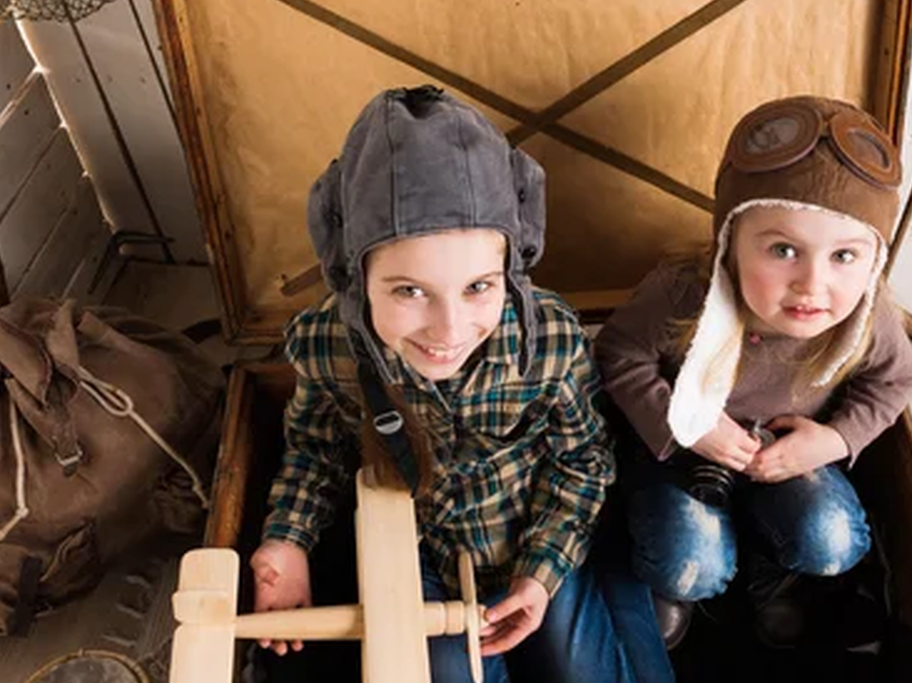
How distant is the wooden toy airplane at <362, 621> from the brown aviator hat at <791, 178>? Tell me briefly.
I get 0.6m.
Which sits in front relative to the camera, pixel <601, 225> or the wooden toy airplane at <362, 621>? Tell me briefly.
The wooden toy airplane at <362, 621> is closest.
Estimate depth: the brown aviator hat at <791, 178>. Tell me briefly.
Around 1.4m.
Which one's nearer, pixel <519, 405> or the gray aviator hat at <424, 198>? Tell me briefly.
The closer one is the gray aviator hat at <424, 198>.
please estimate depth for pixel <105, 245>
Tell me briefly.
2.2m from the camera.
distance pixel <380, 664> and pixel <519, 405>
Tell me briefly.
~0.3m
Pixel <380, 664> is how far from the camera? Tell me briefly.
Looks like 1.4m.
